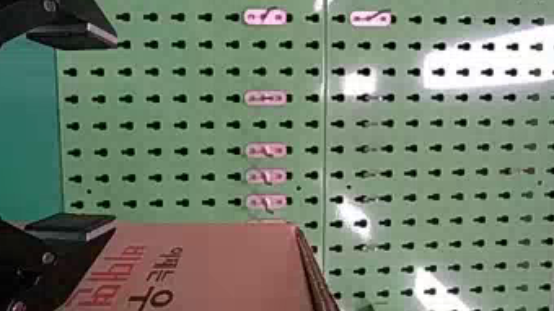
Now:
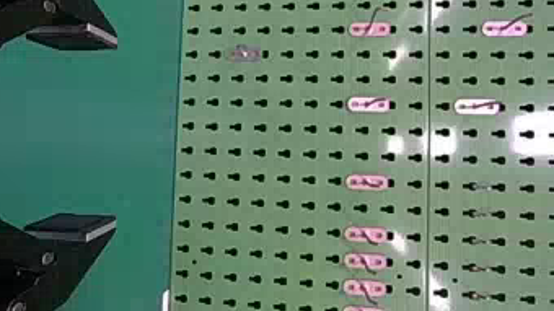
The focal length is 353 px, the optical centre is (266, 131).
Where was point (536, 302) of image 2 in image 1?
[417, 199]
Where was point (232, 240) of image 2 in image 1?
[128, 166]
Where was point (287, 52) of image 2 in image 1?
out of view
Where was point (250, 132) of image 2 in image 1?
[140, 50]
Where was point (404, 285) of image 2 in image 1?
[303, 196]
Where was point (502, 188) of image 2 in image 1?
[392, 98]
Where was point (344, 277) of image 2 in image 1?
[246, 193]
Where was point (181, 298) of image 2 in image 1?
hidden
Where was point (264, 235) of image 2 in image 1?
[163, 158]
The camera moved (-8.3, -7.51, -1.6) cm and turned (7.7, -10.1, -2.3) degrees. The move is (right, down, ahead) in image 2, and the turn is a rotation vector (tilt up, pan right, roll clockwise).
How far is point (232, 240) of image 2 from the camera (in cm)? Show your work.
In image 1: (128, 166)
Lens distortion: small
With the camera's turn undone = (128, 166) rotated by (-7.7, 10.1, 2.3) degrees = (192, 208)
Disparity in x = 192 - 232 = -40 px
Pixels from centre = 192 - 266 = -74 px
Depth = (focal length * move right - pixels from centre * move ahead) / disparity = (353 * (-8.3) - (-74) * (-1.6)) / (-40) = (-2929.9 - 118.4) / (-40) = -3048.3 / (-40) = 76.2 cm
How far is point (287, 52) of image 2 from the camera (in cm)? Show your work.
In image 1: out of view, so can't triangulate
Depth by eye ~ 79.2 cm
